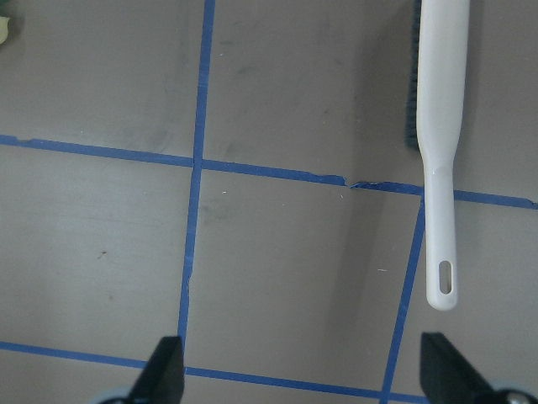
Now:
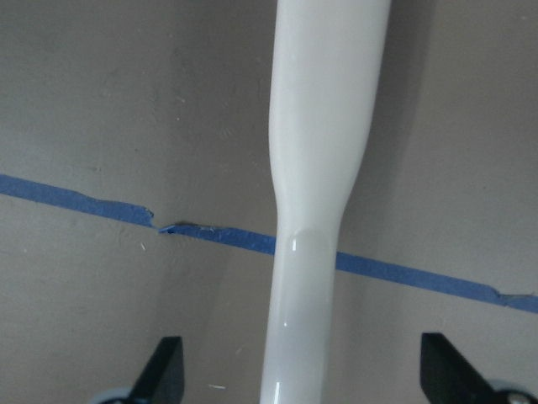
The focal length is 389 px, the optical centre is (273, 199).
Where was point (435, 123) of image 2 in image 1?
[487, 116]
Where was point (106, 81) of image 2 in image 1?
[322, 116]
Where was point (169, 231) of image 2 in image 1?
[354, 187]
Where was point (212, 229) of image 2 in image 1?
[376, 183]
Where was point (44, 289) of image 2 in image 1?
[292, 224]
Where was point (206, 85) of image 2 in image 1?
[370, 112]
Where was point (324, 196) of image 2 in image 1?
[445, 153]
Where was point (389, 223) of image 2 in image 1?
[468, 170]
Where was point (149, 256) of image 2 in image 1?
[344, 201]
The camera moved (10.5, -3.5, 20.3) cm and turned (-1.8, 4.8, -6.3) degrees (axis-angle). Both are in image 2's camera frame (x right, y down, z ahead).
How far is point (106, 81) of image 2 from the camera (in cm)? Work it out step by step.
Match in image 1: (322, 116)
Lens distortion: small
With the camera's turn undone = (322, 116) rotated by (1.8, -4.8, 6.3) degrees = (299, 108)
Shift in x = 299 - 106 = 193 px
Pixels from centre = 299 - 273 = 26 px
Depth = (focal length * move right - pixels from centre * move ahead) / shift = (389 * 10.5 - 26 * 20.3) / 193 = (4084.5 - 527.8) / 193 = 3556.7 / 193 = 18.4 cm
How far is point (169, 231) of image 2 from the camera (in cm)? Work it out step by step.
Match in image 1: (354, 187)
Lens distortion: small
With the camera's turn undone = (354, 187) rotated by (1.8, -4.8, 6.3) degrees = (322, 182)
Shift in x = 322 - 169 = 153 px
Pixels from centre = 322 - 273 = 49 px
Depth = (focal length * move right - pixels from centre * move ahead) / shift = (389 * 10.5 - 49 * 20.3) / 153 = (4084.5 - 994.7) / 153 = 3089.8 / 153 = 20.2 cm
